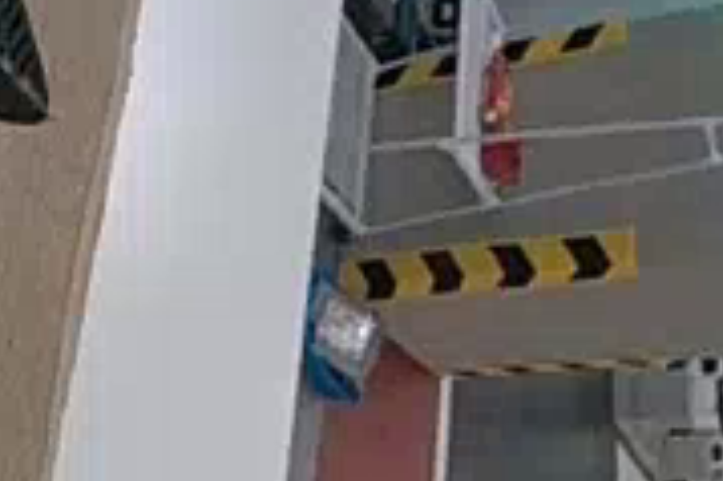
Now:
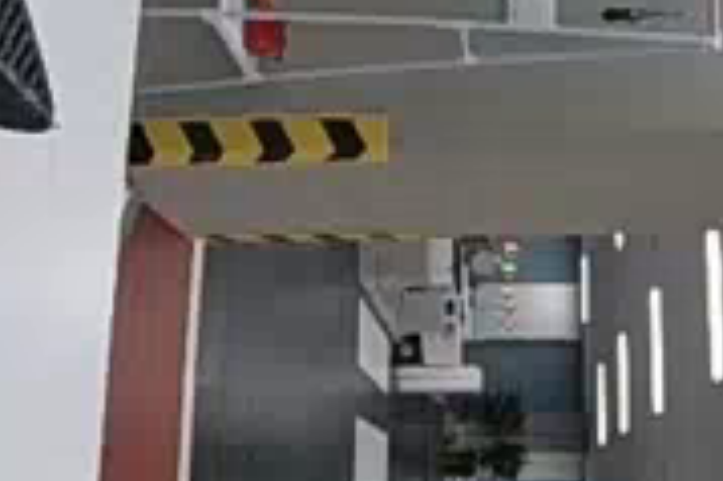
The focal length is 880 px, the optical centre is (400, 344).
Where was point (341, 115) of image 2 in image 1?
[584, 233]
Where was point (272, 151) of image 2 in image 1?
[513, 275]
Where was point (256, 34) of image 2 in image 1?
[493, 158]
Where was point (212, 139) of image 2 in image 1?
[452, 267]
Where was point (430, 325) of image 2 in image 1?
[696, 471]
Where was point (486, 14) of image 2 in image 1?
out of view
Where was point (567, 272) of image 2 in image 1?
out of view
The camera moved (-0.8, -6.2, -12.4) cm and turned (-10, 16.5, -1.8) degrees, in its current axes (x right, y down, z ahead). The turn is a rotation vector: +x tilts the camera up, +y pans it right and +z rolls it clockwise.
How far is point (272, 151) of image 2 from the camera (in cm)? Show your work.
Same point in image 1: (513, 275)
Lens distortion: small
With the camera's turn undone = (513, 275) rotated by (10, -16.5, 1.8) degrees = (261, 115)
Parallax in y = 115 - 151 = -36 px
Pixels from centre = 115 - 344 = -229 px
Depth = (focal length * move down - pixels from centre * move ahead) / parallax = (880 * (-6.2) - (-229) * (-12.4)) / (-36) = (-5456 - 2839.6) / (-36) = -8295.6 / (-36) = 230.4 cm
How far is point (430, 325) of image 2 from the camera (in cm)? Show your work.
Same point in image 1: (696, 471)
Lens distortion: small
With the camera's turn undone = (696, 471) rotated by (10, -16.5, 1.8) degrees = (429, 318)
Parallax in y = 318 - 325 = -7 px, too small to triangulate
Depth ≈ 906.5 cm
